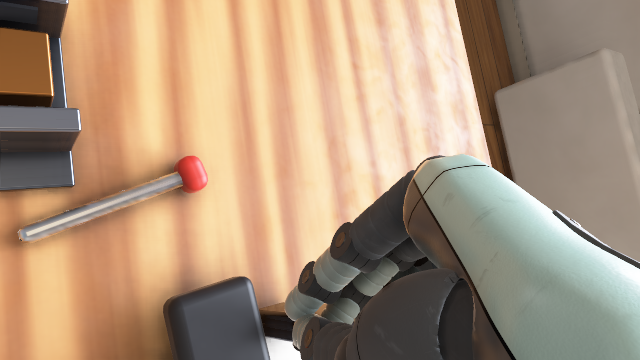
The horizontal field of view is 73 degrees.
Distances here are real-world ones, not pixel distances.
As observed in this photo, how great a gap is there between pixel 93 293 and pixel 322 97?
0.25m

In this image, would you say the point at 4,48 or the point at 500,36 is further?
the point at 500,36

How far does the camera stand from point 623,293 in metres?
0.07

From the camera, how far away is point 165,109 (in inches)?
12.69

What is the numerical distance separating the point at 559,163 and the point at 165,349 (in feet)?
5.82

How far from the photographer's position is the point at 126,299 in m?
0.28

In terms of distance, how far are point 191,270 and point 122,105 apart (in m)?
0.13

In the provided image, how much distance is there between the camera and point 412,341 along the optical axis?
96 mm

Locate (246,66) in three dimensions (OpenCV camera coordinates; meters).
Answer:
(-0.064, -0.098, 0.372)

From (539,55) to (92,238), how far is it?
2279 millimetres

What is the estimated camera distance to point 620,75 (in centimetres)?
157.5

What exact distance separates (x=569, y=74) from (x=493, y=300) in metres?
1.88

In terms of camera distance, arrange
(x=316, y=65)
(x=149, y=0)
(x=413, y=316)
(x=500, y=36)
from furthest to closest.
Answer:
1. (x=500, y=36)
2. (x=316, y=65)
3. (x=149, y=0)
4. (x=413, y=316)

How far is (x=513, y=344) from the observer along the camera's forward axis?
0.07m

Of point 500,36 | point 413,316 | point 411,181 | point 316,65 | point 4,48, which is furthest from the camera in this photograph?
point 500,36

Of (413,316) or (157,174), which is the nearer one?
(413,316)

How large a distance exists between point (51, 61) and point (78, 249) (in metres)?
0.12

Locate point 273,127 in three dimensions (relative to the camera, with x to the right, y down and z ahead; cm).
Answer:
(-4.1, -4.6, 37.6)

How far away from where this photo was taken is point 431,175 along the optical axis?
5.07 inches

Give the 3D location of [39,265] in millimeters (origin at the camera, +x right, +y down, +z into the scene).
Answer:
(-168, 51, 258)

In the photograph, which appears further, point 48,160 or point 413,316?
point 48,160

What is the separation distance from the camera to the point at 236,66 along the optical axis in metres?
0.37

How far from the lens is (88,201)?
0.28 metres
